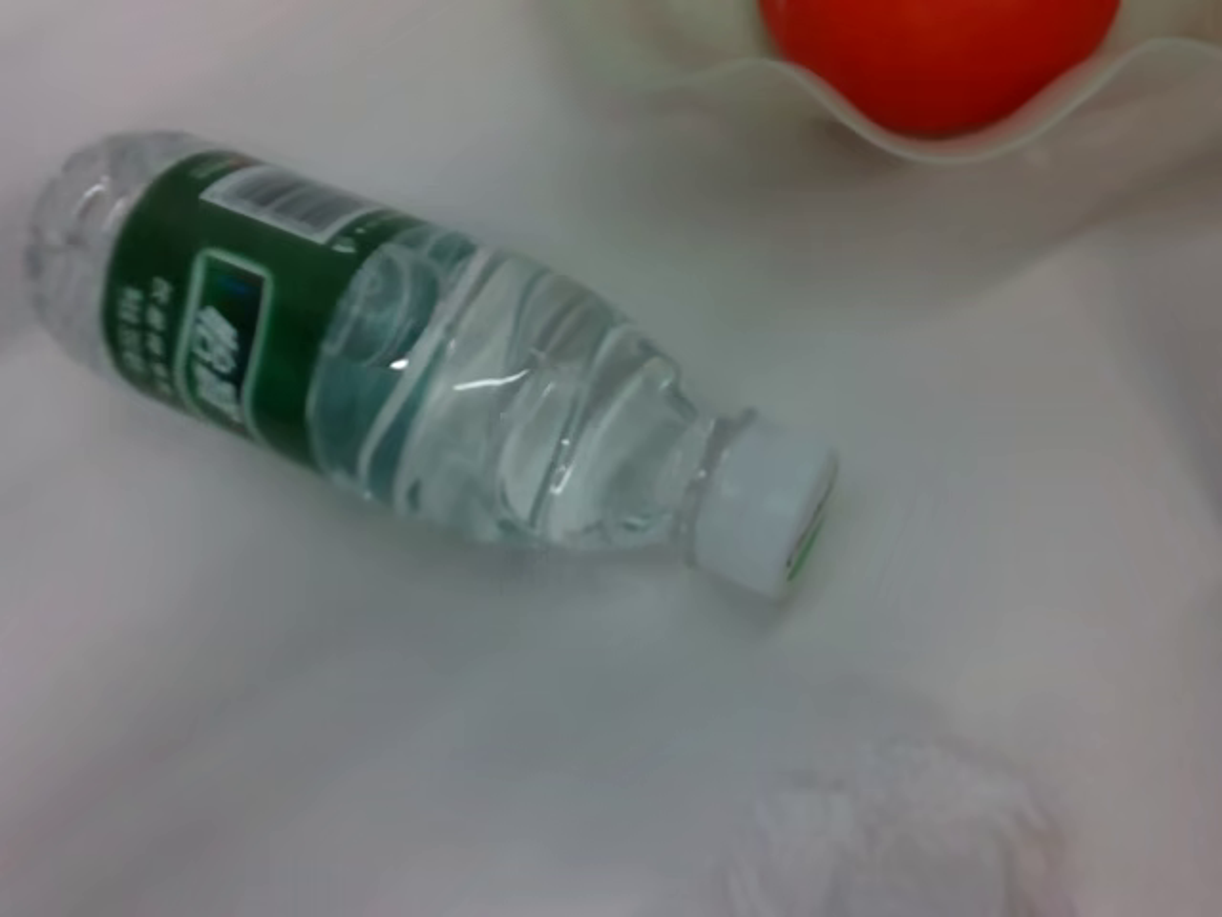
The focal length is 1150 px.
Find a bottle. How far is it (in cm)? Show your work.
Pixel: (411, 392)
Edge pixels: (33, 223), (817, 520)
Size in the image = sqrt((817 - 33)^2 + (520 - 223)^2) = 838 px
Real size ≈ 17.7 cm
Depth = focal length * real size / size in the image = 1150 * 17.7 / 838 = 24.3 cm
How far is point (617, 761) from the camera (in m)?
0.239
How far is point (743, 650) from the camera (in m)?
0.244
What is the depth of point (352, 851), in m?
0.241
